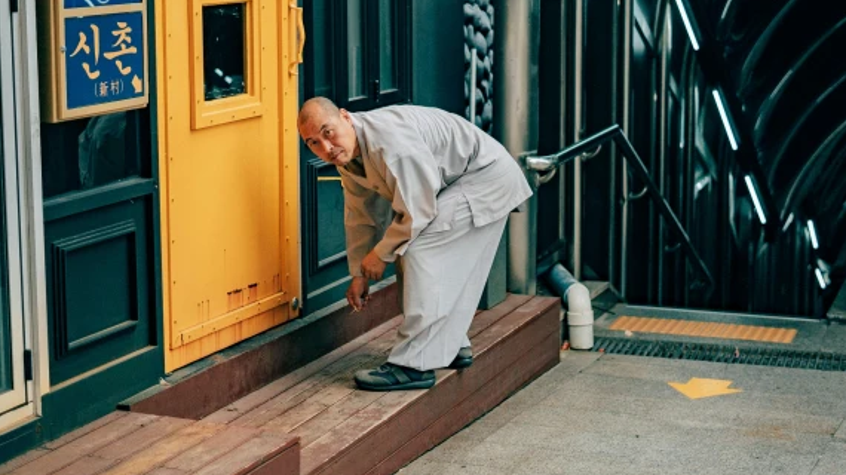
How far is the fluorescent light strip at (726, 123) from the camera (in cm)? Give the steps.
Edge pixels: (715, 87), (737, 150)
Real size ~ 40.6 cm
Size in the image = sqrt((737 - 715)**2 + (150 - 87)**2) = 67 px
Focal length ~ 1540 px
Depth = focal length * real size / size in the image = 1540 * 40.6 / 67 = 933.2 cm
